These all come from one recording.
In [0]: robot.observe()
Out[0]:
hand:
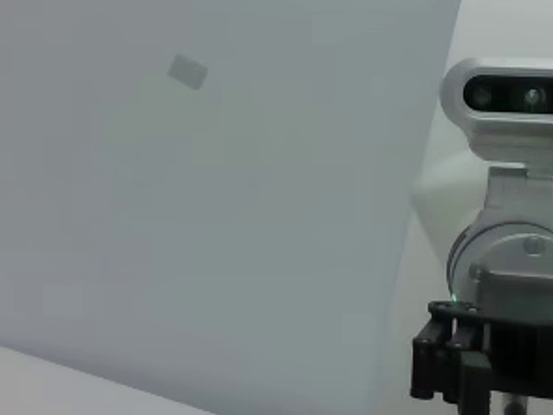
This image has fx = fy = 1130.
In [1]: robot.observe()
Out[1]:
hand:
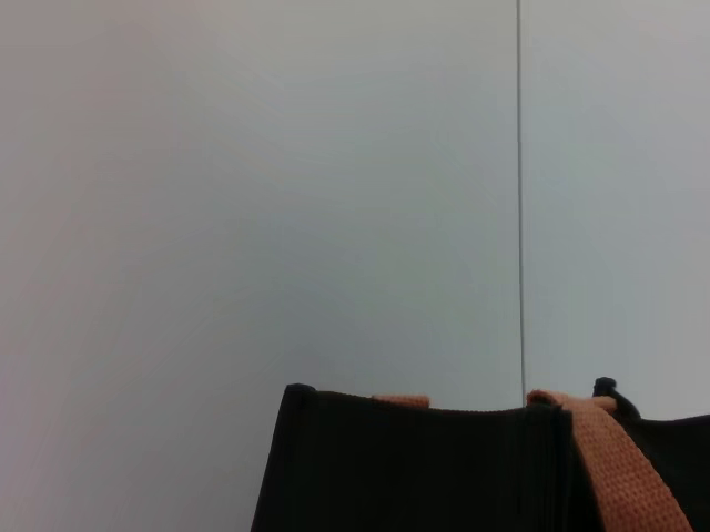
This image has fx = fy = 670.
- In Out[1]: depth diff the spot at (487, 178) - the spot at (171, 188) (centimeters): 8
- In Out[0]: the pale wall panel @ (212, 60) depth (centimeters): 96
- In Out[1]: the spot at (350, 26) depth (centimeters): 55
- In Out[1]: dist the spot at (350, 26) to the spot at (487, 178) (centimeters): 17
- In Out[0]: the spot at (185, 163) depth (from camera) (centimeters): 97
